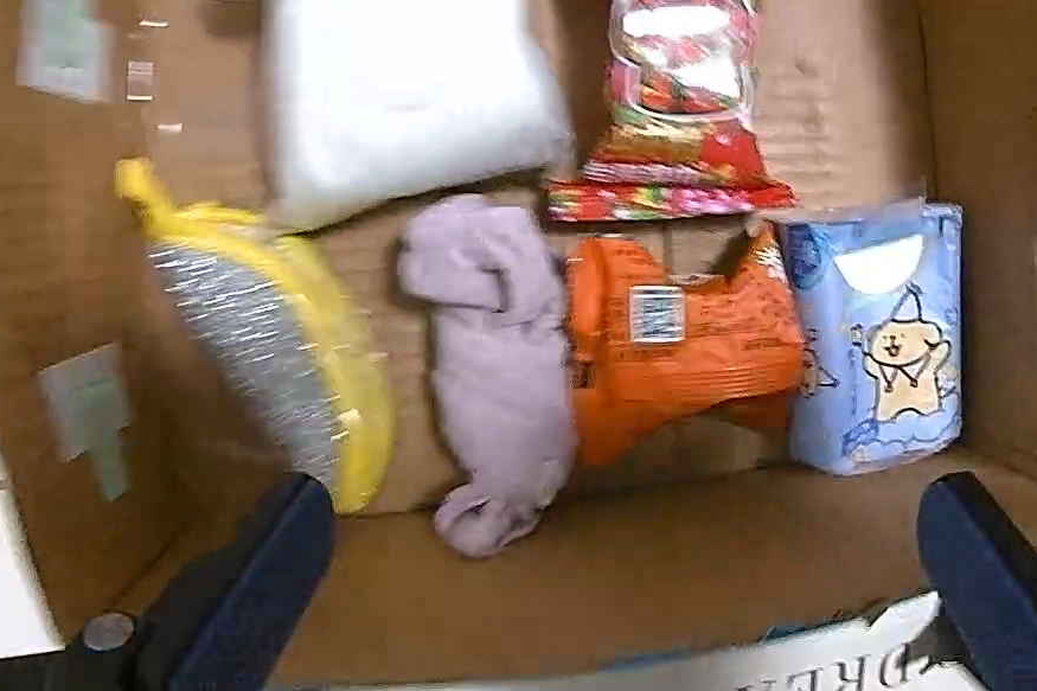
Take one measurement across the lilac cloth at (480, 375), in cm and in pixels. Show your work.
True span ≈ 4.5 cm
Endpoints: (429, 383), (569, 362)
Apparent span = √((569 − 429)² + (383 − 362)²) = 142 px
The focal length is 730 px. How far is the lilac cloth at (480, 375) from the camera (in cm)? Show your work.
Distance = focal length × true span ÷ apparent span = 730 × 4.5 ÷ 142 = 23.1 cm
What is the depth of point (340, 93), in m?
0.186
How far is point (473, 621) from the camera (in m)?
0.173
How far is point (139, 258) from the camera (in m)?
0.216
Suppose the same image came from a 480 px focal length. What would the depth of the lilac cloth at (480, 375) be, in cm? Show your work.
Distance = focal length × true span ÷ apparent span = 480 × 4.5 ÷ 142 = 15.2 cm
